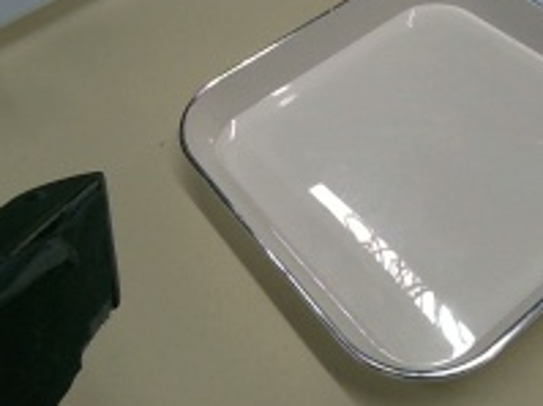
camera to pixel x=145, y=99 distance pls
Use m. roughly 0.277 metres
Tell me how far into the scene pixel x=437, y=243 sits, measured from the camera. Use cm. roughly 19.9 centimetres
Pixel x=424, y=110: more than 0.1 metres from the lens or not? yep
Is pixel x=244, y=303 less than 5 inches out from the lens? nope
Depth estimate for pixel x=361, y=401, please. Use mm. roughly 178 millimetres
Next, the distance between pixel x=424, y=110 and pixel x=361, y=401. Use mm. roughly 116 millimetres
